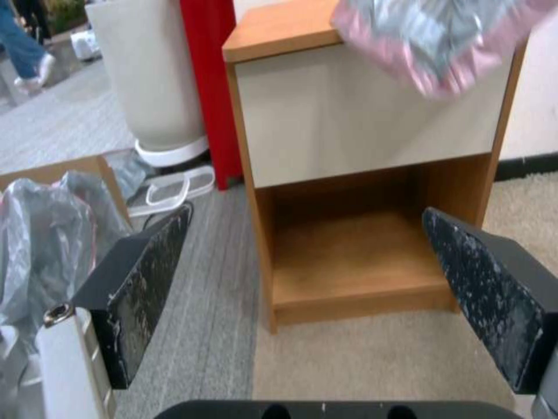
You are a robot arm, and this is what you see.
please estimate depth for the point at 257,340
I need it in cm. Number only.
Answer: 60.4
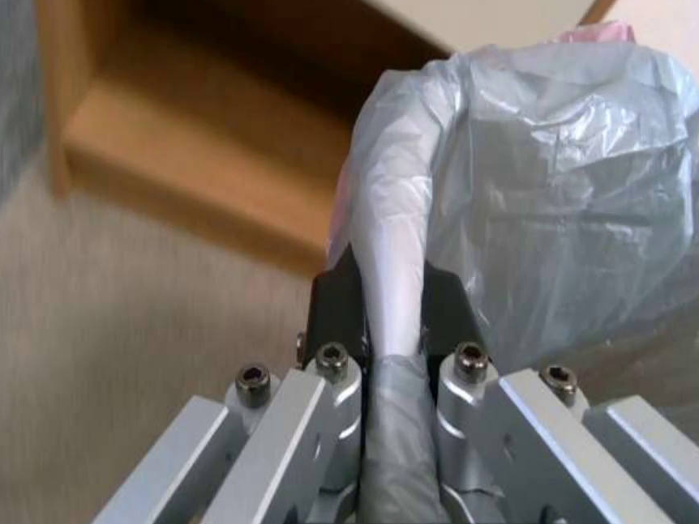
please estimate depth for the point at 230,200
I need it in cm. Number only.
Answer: 42.9
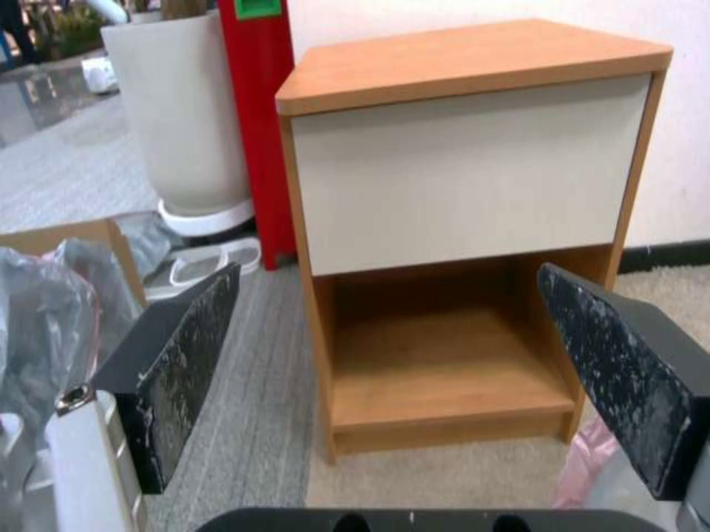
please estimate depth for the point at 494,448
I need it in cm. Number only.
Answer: 57.8
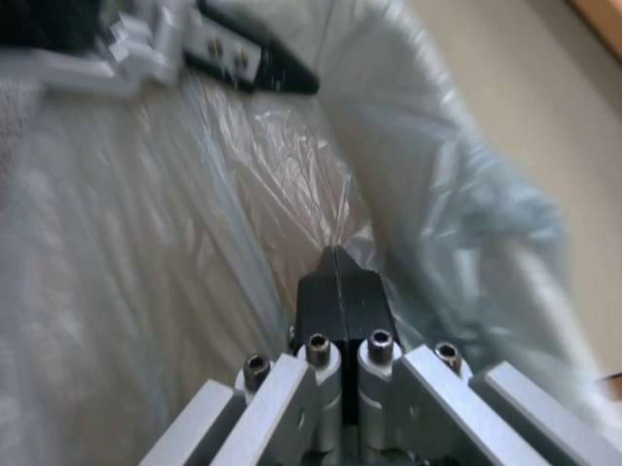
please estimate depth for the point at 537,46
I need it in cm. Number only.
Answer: 25.0
